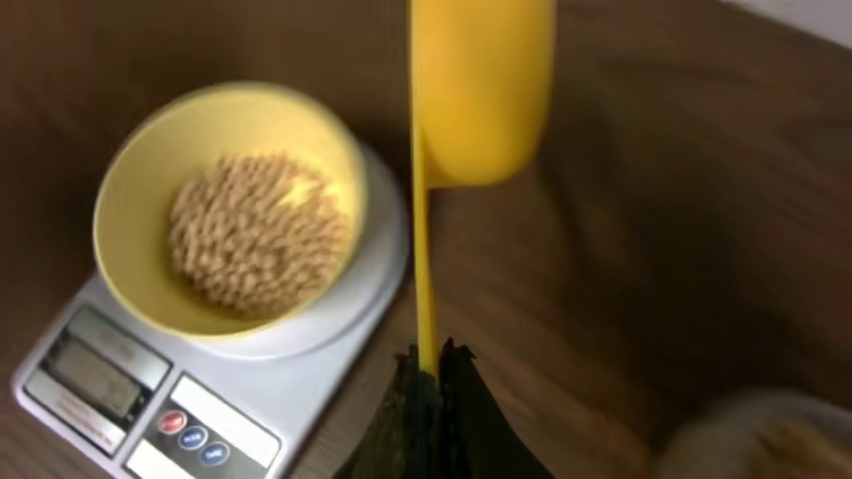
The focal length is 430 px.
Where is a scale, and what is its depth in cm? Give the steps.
Pixel: (176, 407)
Opposite edges: (59, 434), (400, 278)
Span in the image = √((400 − 59)² + (434 − 278)²) = 375 px
Real span ≈ 19.7 cm
Depth = focal length × real span ÷ span in the image = 430 × 19.7 ÷ 375 = 22.6 cm
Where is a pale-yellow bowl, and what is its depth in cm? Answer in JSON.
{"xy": [234, 119], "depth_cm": 21.6}
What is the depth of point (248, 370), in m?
0.226
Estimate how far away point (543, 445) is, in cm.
23.6
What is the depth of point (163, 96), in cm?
30.6
